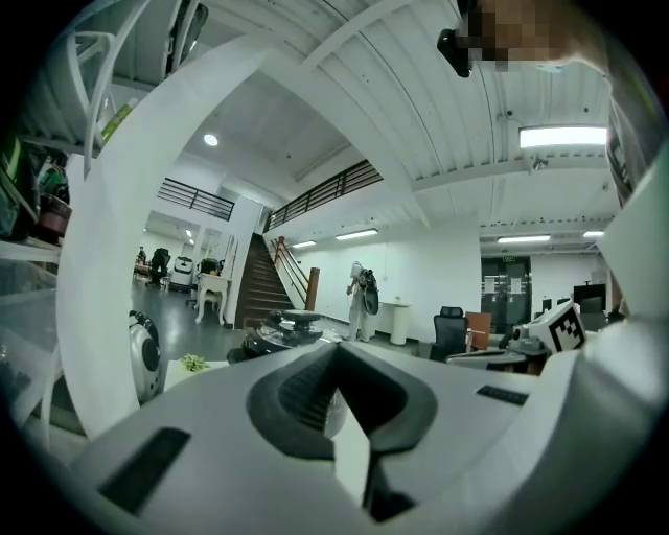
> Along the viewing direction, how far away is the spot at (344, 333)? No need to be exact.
Around 3.1 m.
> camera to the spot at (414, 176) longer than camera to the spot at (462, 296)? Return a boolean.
False
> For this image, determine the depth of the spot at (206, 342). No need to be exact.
Around 1.5 m.
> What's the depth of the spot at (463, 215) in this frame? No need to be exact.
Around 2.6 m.
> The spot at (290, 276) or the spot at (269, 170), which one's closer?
The spot at (290, 276).
